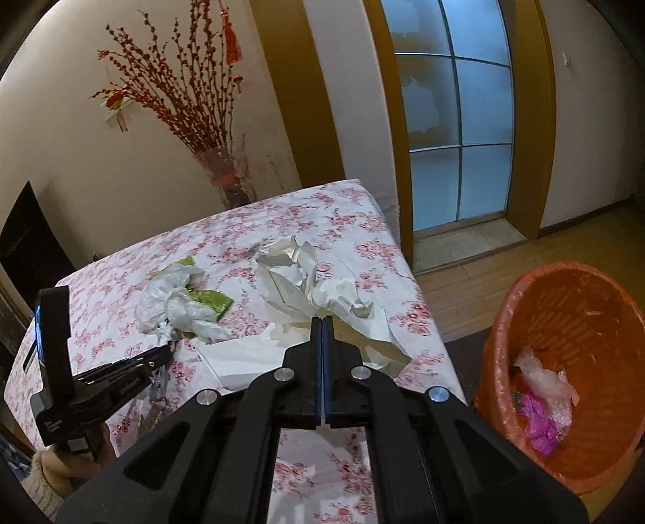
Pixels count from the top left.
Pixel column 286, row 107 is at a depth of 697 millimeters.
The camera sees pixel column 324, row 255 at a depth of 317 millimeters.
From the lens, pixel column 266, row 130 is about 743 millimeters away.
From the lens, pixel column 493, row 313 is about 961 millimeters away.
